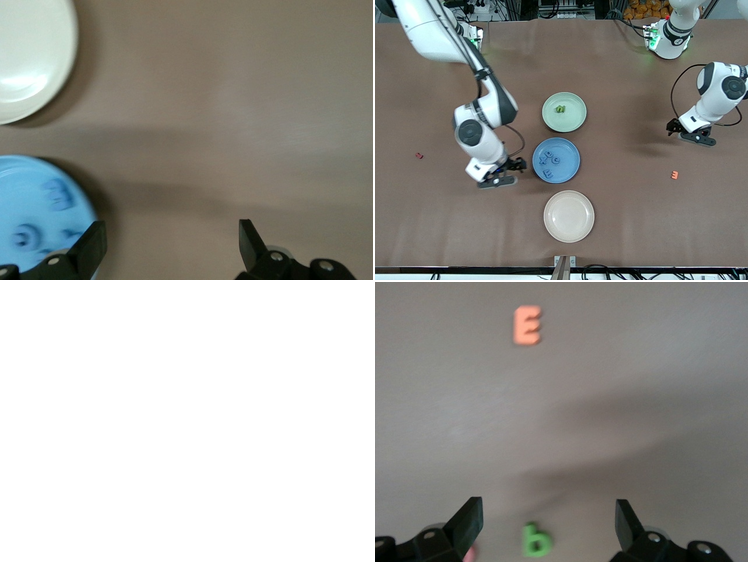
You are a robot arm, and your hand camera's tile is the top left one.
how far forward must the claw go to be level with the cream plate at (29, 57)
Tell me briefly. -> 5 inches ahead.
Compute the up-down displacement of the cream plate at (29, 57) from the gripper's pointing axis in the end effector's frame. Tell me briefly. -> Target offset 6 inches up.
Is the cream plate at (29, 57) on the left or right of the gripper as seen in the photo? Tell me briefly. -> left
